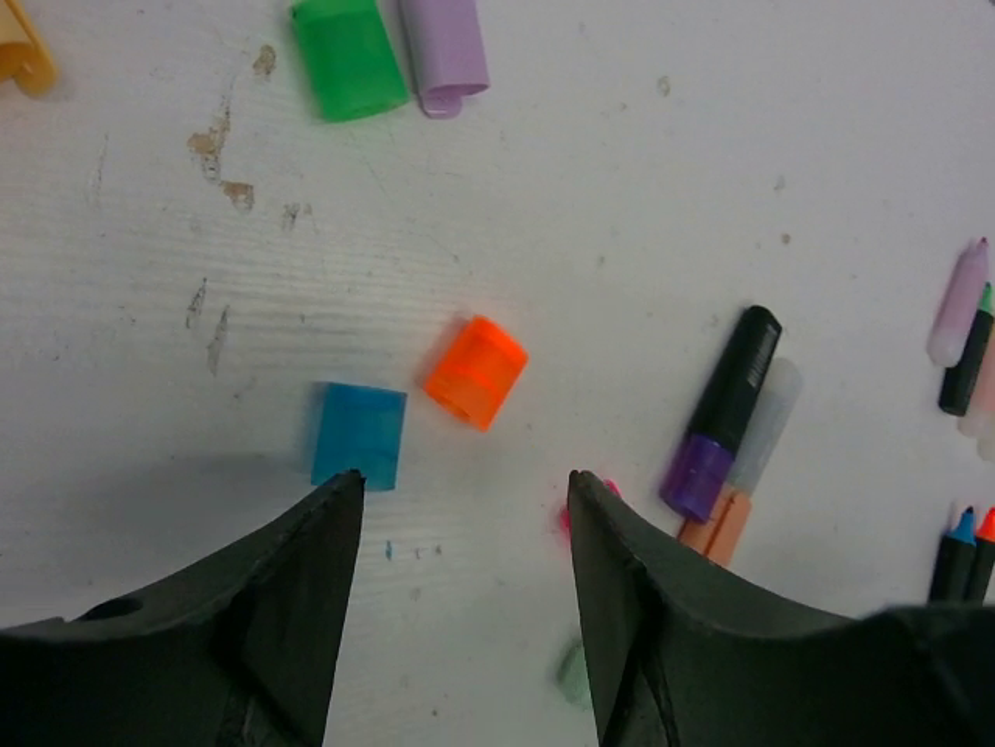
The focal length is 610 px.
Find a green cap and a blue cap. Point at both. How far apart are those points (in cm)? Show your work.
Green cap: at (347, 53), depth ≈ 16.9 cm
Blue cap: at (364, 416), depth ≈ 17.8 cm
Difference across the image ≈ 10.2 cm
Depth difference = 17.8 − 16.9 = 0.9 cm
Distance = √(difference across the image² + depth difference²) = √(10.2² + 0.9²) = 10.2 cm
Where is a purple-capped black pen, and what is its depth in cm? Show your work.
Position in the image: (703, 462)
Opposite edges: (700, 401), (748, 422)
Apparent size = √((748 − 700)² + (422 − 401)²) = 52 px
Real size ≈ 2.4 cm
Depth = focal length × real size / apparent size = 610 × 2.4 / 52 = 28.2 cm
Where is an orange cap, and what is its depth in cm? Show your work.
Position in the image: (471, 382)
Opposite edges: (451, 413), (505, 333)
Apparent size = √((505 − 451)² + (413 − 333)²) = 97 px
Real size ≈ 3.2 cm
Depth = focal length × real size / apparent size = 610 × 3.2 / 97 = 20.1 cm
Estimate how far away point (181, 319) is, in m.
0.161
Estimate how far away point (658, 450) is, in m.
0.267
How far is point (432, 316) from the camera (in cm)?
20.2
